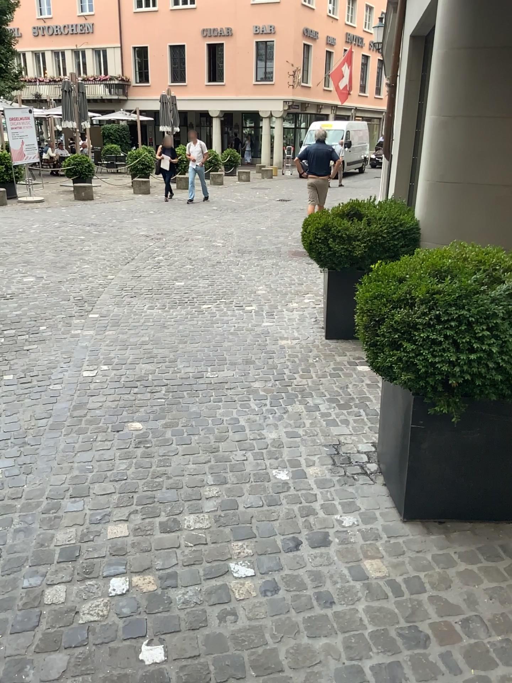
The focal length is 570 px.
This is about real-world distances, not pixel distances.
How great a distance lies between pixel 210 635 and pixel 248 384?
6.90 feet

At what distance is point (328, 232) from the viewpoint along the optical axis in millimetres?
4559

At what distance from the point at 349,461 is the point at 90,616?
1459mm

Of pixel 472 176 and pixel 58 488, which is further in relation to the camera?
pixel 472 176

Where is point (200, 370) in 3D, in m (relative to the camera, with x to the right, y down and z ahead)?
(-0.40, 0.27, 4.11)

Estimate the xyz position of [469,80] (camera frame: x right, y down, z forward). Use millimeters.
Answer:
(1501, -1776, 3965)

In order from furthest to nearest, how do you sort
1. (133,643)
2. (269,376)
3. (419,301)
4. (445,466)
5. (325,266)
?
(325,266), (269,376), (445,466), (419,301), (133,643)

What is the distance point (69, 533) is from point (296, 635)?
105 centimetres

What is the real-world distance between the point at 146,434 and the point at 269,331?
2.01 meters

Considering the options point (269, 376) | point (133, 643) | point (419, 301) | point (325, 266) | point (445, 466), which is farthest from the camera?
point (325, 266)

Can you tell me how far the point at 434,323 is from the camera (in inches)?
83.6

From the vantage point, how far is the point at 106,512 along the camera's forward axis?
8.23 feet

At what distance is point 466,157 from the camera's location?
13.5 feet

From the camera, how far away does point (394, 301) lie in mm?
2242

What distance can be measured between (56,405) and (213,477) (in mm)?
1335

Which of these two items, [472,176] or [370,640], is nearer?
[370,640]

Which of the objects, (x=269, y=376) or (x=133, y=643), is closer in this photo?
(x=133, y=643)

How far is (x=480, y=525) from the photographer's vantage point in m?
2.40

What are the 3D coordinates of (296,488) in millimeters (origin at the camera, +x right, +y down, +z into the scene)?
(195, 731, 2686)

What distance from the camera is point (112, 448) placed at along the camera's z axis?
306 centimetres

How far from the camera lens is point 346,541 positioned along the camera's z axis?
2.31 metres

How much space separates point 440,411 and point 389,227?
252 centimetres

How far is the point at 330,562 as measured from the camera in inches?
86.3
